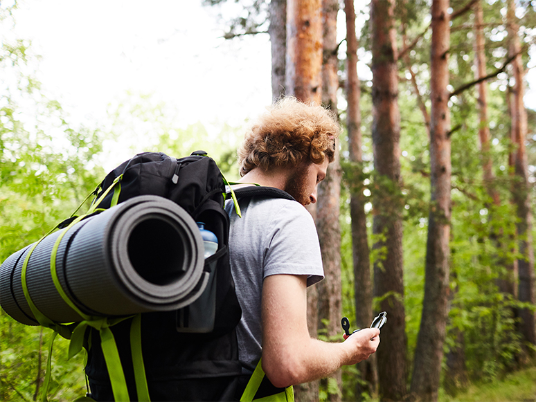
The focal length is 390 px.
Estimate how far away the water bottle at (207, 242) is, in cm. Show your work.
Edges: (200, 222), (209, 257)
Real span: about 11.7 cm
Span in the image = sqrt((209 - 200)^2 + (257 - 222)^2) = 36 px
Depth = focal length * real span / span in the image = 390 * 11.7 / 36 = 126.8 cm
